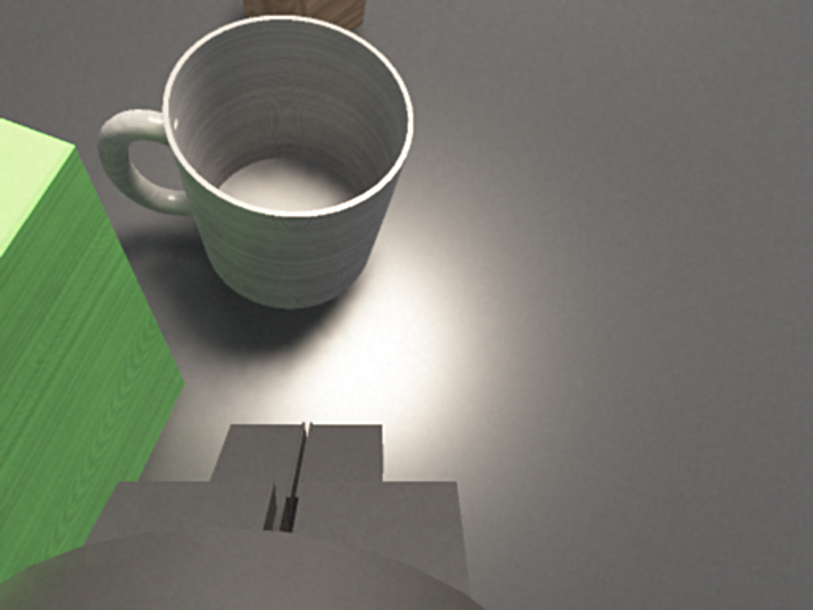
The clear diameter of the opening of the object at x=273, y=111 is 7.7 cm.
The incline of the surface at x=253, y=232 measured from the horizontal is 88°.
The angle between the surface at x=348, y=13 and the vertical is 0°.
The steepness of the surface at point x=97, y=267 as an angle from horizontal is 90°.
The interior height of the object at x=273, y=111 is 7.7 cm.
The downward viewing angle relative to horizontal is 65°.
